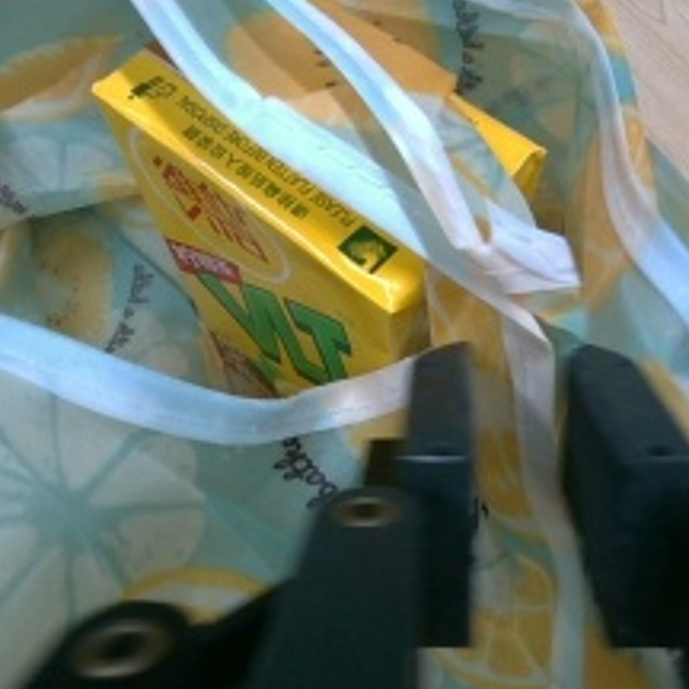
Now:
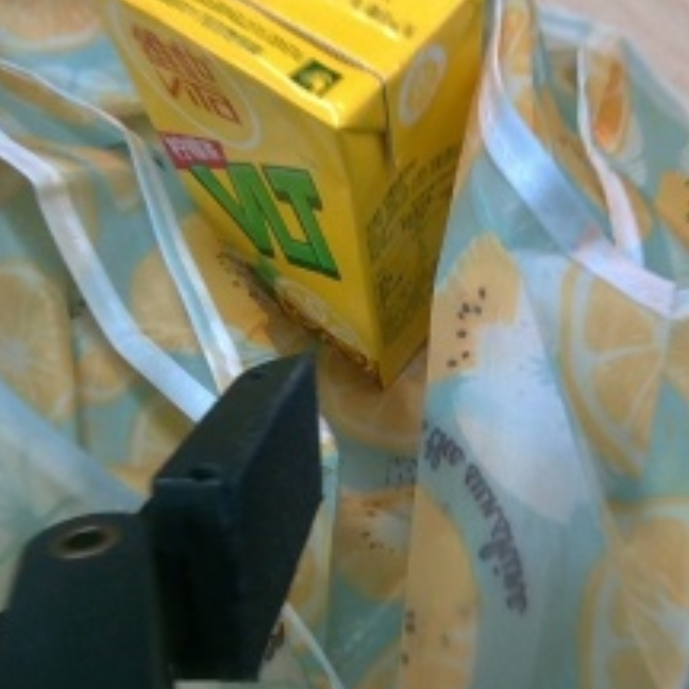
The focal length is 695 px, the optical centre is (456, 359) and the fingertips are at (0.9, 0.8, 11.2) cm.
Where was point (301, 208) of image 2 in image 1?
[324, 344]
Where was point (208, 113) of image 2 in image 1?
[230, 242]
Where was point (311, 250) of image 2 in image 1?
[327, 376]
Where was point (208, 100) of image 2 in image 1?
[233, 234]
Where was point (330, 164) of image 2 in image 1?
[373, 332]
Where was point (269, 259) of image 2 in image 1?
[274, 363]
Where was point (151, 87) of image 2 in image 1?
[163, 203]
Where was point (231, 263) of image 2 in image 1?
[225, 349]
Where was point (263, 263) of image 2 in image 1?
[265, 362]
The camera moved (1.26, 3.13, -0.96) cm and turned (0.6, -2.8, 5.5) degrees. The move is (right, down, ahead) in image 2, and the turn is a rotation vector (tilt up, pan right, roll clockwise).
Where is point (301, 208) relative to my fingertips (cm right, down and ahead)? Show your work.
Same point in image 1: (324, 344)
Lens distortion: small
Corrected for the turn = (324, 344) rotated by (-0.6, 2.8, -5.5) degrees = (358, 362)
Shift in y = 362 - 208 = 154 px
Pixels from centre = 362 - 359 = 3 px
Depth = (focal length · move down - pixels from centre · move ahead) / shift = (695 · 3.13 - 3 · (-0.96)) / 154 = (2175.35 - (-2.88)) / 154 = 2178.23 / 154 = 14.1 cm
Right of the camera = (x - centre x) · depth / focal length = (301 - 456) · 14.1 / 695 = -3.1 cm
Down from the camera = (y - centre y) · depth / focal length = (208 - 359) · 14.1 / 695 = -3.1 cm
Offset = (right, down, depth) - fingertips = (-3.1, -3.1, 14.1) - (0.9, 0.8, 11.2) = (-4.0, -3.9, 2.9) cm
Would the fingertips close on that exact spot? no
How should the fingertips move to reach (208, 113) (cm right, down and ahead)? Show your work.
Same point in image 1: (230, 242)
Lens distortion: small
Corrected for the turn = (230, 242) rotated by (-0.6, 2.8, -5.5) degrees = (258, 271)
Shift in y = 271 - 113 = 158 px
Pixels from centre = 271 - 359 = -88 px
Depth = (focal length · move down - pixels from centre · move ahead) / shift = (695 · 3.13 - (-88) · (-0.96)) / 158 = (2175.35 - 84.48) / 158 = 2090.87 / 158 = 13.2 cm
Right of the camera = (x - centre x) · depth / focal length = (208 - 456) · 13.2 / 695 = -4.7 cm
Down from the camera = (y - centre y) · depth / focal length = (113 - 359) · 13.2 / 695 = -4.7 cm
Offset = (right, down, depth) - fingertips = (-4.7, -4.7, 13.2) - (0.9, 0.8, 11.2) = (-5.6, -5.5, 2.0) cm
Would the fingertips close on that exact spot? no
